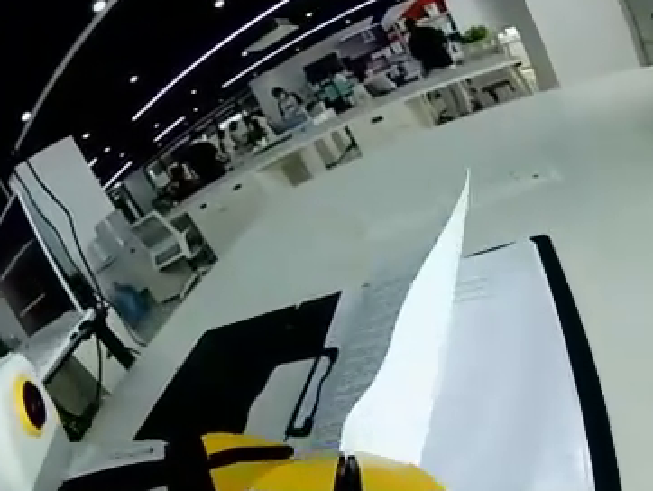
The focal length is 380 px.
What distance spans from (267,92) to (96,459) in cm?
612.1

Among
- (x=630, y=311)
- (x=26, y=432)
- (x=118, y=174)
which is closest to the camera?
(x=26, y=432)

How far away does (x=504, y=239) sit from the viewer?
36.8 centimetres

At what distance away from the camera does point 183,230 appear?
323.8 centimetres

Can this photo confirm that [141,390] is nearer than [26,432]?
No

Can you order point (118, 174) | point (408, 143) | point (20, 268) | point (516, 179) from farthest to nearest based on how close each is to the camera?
1. point (118, 174)
2. point (408, 143)
3. point (20, 268)
4. point (516, 179)

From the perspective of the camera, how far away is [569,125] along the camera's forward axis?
56.6 centimetres

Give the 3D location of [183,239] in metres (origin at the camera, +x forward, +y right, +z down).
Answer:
(3.101, -1.221, -0.075)

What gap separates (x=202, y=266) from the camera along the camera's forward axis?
3339 mm

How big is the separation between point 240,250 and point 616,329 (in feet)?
2.61

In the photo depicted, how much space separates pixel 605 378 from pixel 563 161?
1.252ft

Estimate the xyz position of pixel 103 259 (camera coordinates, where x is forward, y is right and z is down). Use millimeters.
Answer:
(3609, -2395, 82)

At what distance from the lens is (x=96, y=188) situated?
4.17 metres

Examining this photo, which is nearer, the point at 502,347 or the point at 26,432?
the point at 26,432

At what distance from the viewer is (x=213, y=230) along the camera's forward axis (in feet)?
9.62

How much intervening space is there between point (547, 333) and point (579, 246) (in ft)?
0.39

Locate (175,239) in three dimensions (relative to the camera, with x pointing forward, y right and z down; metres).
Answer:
(3.120, -1.298, -0.078)

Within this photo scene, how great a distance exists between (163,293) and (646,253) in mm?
3766

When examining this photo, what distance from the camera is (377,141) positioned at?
237.8 centimetres

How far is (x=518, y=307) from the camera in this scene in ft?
0.87

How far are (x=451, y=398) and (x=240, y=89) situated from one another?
245.73 inches

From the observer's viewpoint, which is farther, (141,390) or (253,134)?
(253,134)

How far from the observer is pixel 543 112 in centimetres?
69.2
